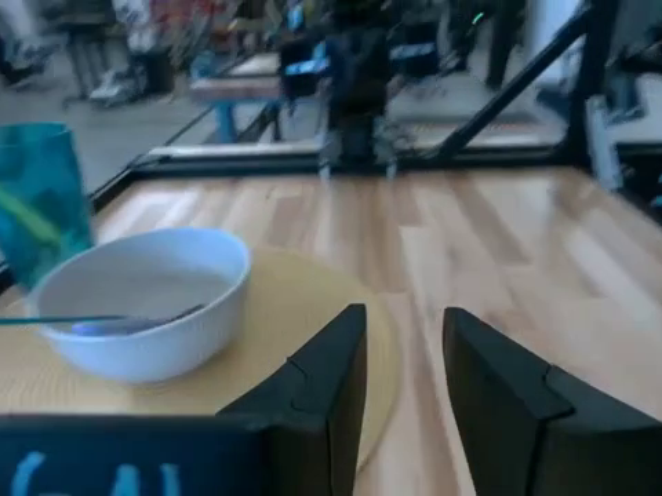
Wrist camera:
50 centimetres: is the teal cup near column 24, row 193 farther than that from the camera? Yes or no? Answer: No
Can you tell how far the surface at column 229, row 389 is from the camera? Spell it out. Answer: Thirty-five centimetres
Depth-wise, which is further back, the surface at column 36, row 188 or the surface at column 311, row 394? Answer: The surface at column 36, row 188
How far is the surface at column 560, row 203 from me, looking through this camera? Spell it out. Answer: Fifty-eight centimetres
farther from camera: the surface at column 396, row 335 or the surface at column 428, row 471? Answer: The surface at column 396, row 335
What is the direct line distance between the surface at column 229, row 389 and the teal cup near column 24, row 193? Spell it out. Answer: Twenty-four centimetres
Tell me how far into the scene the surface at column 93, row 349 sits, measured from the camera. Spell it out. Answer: Twenty-eight centimetres
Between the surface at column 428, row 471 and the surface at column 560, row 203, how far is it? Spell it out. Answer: Forty-five centimetres
